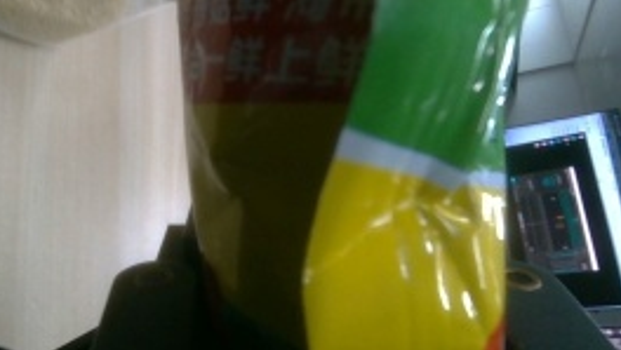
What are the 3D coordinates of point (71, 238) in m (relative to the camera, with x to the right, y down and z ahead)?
(-0.100, 0.027, 0.206)

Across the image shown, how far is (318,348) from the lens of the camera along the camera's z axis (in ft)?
0.18

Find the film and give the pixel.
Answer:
[372,172]

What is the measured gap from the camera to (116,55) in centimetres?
24.8

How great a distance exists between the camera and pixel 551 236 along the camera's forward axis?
102.41 inches

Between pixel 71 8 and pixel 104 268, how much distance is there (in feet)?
0.37

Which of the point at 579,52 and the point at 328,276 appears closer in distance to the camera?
the point at 328,276

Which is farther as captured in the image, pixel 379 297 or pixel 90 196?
pixel 90 196

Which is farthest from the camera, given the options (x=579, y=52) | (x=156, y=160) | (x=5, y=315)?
(x=579, y=52)

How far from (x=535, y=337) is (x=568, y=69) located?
12.364 feet

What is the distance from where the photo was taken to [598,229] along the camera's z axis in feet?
8.48

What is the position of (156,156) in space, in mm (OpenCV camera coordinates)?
(-84, -10, 272)

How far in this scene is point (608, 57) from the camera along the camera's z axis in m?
3.35

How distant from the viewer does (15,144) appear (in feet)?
0.60

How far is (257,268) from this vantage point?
2.44 inches

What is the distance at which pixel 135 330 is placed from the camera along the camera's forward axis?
0.218ft

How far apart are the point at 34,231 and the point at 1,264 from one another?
0.02m

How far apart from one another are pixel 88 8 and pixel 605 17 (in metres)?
3.76
